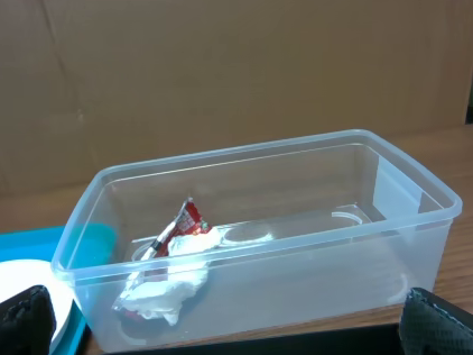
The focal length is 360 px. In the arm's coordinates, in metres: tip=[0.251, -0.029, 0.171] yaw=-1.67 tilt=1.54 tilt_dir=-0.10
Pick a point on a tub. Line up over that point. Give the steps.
Tub: pixel (320, 219)
Where the gripper would land: below the image
Error right in the image ~ 0.090 m
Error up in the image ~ 0.300 m
Image right, in the arm's axes = (cos(yaw), sin(yaw)) = (cos(-1.67), sin(-1.67)) = (-0.099, -0.995)
Image up, in the arm's axes = (-sin(yaw), cos(yaw)) = (0.995, -0.099)
Move = error right * image right + error up * image up = 0.090 * (-0.099, -0.995) + 0.300 * (0.995, -0.099) = (0.290, -0.119) m
Goal = tip + move = (0.251, -0.029) + (0.290, -0.119) = (0.541, -0.148) m
Distance to move = sqrt(0.290**2 + (-0.119)**2) = 0.313 m
Already lined up (within 0.02 m)? 0.313 >= 0.02, so no
